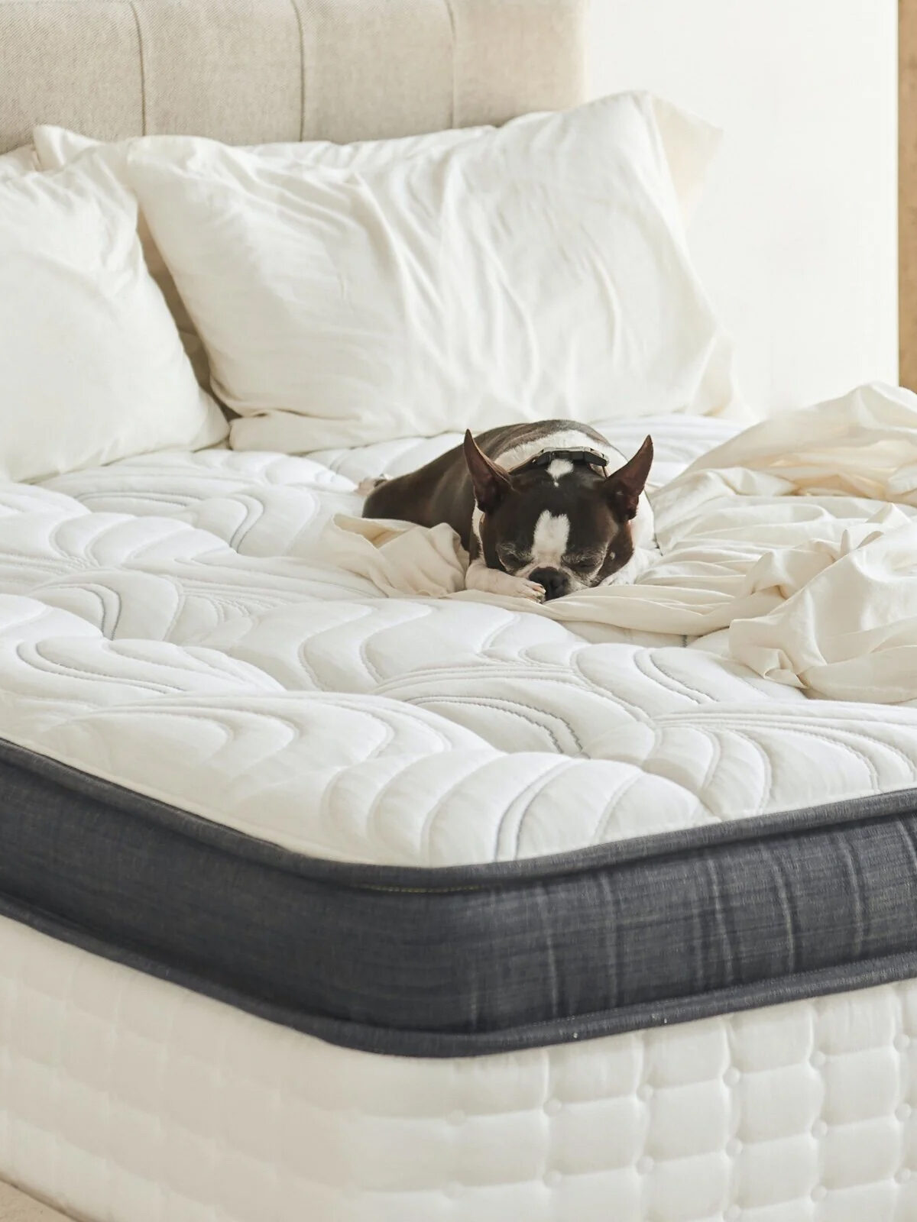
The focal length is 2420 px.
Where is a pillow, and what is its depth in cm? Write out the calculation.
Position in the image: (442, 280)
Edge pixels: (173, 270), (701, 290)
Span in the image = √((701 - 173)² + (290 - 270)²) = 528 px
Physical span ≈ 61.7 cm
Depth = focal length × physical span / span in the image = 2420 × 61.7 / 528 = 282.8 cm
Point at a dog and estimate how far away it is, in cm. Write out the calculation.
Position in the image: (533, 509)
Edge pixels: (360, 489), (651, 521)
Span in the image = √((651 - 360)² + (521 - 489)²) = 293 px
Physical span ≈ 26.8 cm
Depth = focal length × physical span / span in the image = 2420 × 26.8 / 293 = 221.4 cm
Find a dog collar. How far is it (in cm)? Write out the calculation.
Position in the image: (566, 457)
Edge pixels: (513, 468), (605, 457)
Span in the image = √((605 - 513)² + (468 - 457)²) = 93 px
Physical span ≈ 8.7 cm
Depth = focal length × physical span / span in the image = 2420 × 8.7 / 93 = 226.4 cm
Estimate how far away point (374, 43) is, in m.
3.015
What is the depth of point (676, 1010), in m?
1.577
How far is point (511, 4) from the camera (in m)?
3.160
